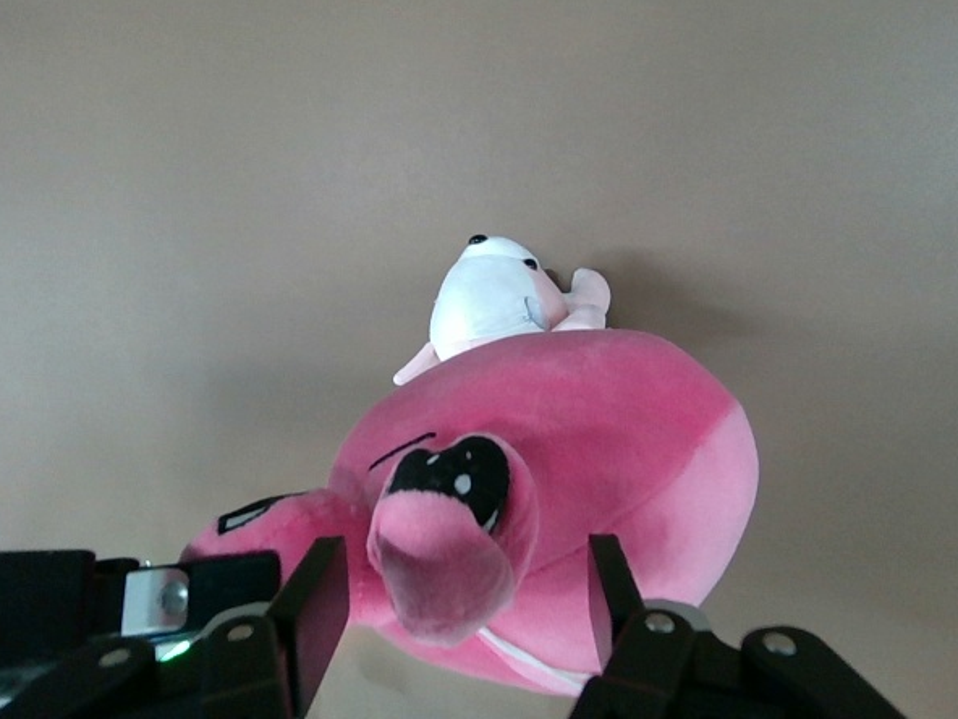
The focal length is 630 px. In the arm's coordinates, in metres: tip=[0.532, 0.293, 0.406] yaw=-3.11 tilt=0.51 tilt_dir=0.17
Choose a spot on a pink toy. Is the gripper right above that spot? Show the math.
Pink toy: at (538, 442)
Where the gripper would land: (466, 561)
Error right in the picture ≈ 0.001 m
Error up in the picture ≈ 0.019 m
Picture right, in the arm's axes = (cos(yaw), sin(yaw)) = (cos(-3.11), sin(-3.11)) = (-1.000, -0.032)
Picture up, in the arm's axes = (-sin(yaw), cos(yaw)) = (0.032, -1.000)
Move = error right · picture right + error up · picture up = 0.001 · (-1.000, -0.032) + 0.019 · (0.032, -1.000) = (0.000, -0.019) m
New position = tip + move = (0.532, 0.293) + (0.000, -0.019) = (0.532, 0.274) m
Distance to move = √(0.000² + (-0.019)²) = 0.019 m
Lined up (within 0.02 m)? 0.019 < 0.02, so yes
